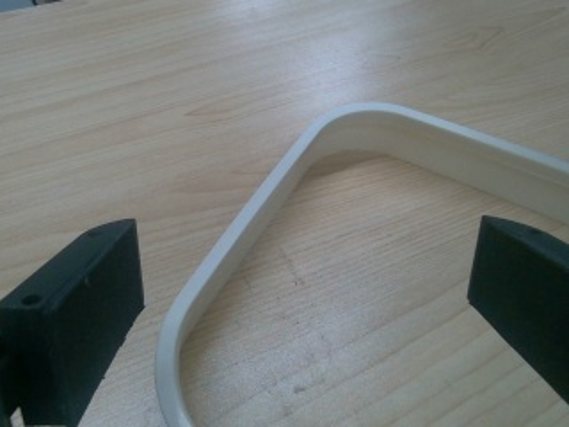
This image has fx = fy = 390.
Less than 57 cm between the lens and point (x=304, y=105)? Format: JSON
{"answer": true}
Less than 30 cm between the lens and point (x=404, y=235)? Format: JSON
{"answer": true}
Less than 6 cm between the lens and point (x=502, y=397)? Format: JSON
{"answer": false}
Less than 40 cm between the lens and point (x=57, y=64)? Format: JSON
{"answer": true}
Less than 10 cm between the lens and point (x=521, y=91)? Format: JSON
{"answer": false}
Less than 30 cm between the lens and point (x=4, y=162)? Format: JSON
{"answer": true}
